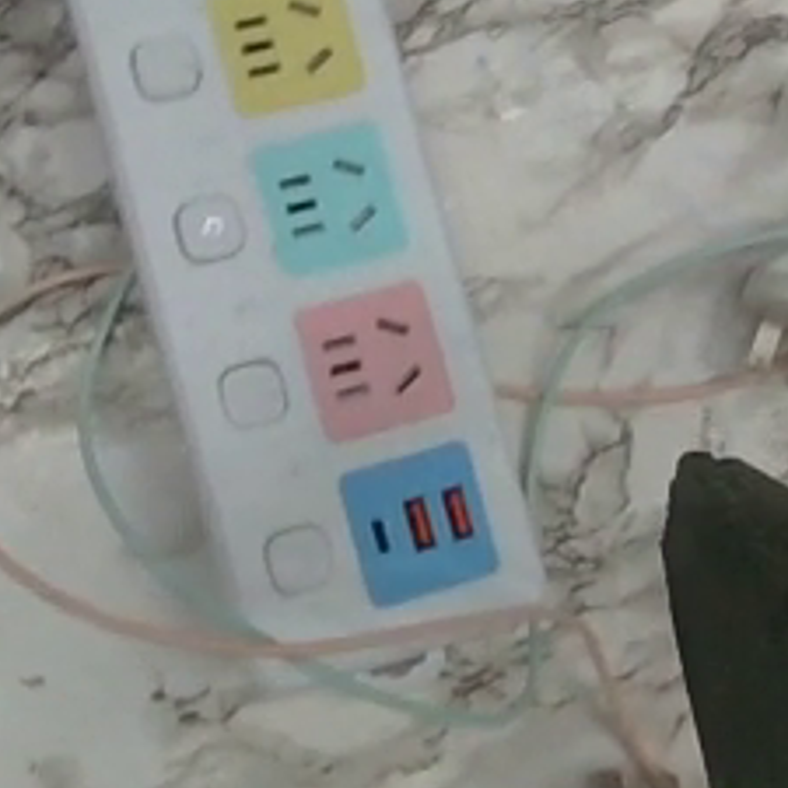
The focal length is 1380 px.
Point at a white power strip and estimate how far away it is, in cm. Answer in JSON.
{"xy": [267, 124], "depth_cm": 34.5}
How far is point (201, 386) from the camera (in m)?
0.337
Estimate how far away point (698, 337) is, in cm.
38.8
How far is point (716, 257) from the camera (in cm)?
39.0
